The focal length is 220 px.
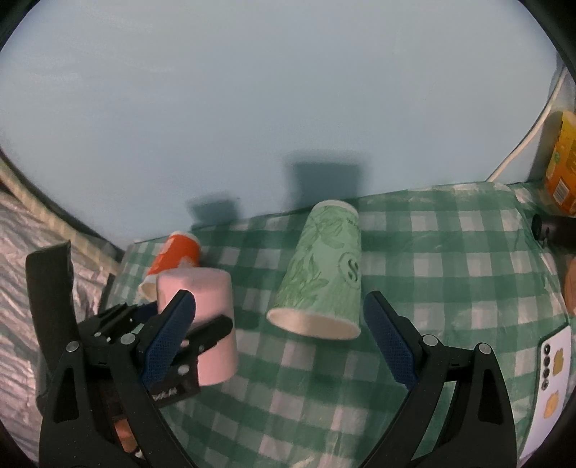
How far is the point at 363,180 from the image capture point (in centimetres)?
26.3

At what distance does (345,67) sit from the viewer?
14.8 cm

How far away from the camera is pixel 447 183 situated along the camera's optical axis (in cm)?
23.2

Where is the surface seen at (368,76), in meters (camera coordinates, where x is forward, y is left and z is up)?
(0.151, -0.079, 0.142)

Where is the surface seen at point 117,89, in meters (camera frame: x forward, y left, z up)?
(0.168, 0.194, 0.172)

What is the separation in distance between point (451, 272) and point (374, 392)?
148 mm

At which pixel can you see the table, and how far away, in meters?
(450, 273), 0.187 meters

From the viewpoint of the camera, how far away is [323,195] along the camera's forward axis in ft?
0.97

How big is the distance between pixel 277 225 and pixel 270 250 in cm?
4.1

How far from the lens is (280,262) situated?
290mm

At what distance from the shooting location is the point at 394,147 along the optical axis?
0.21 m

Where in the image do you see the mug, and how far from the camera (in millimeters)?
(211, 295), 164 millimeters

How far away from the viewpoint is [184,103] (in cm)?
19.5

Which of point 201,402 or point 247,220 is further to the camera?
point 247,220

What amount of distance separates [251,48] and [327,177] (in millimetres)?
177

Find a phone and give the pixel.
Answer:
[552,382]

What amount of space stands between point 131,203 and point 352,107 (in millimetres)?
412

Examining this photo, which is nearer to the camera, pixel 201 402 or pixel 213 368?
pixel 213 368

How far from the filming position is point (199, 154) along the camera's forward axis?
258 millimetres

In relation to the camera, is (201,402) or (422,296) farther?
(201,402)

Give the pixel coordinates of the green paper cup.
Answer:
[323,273]
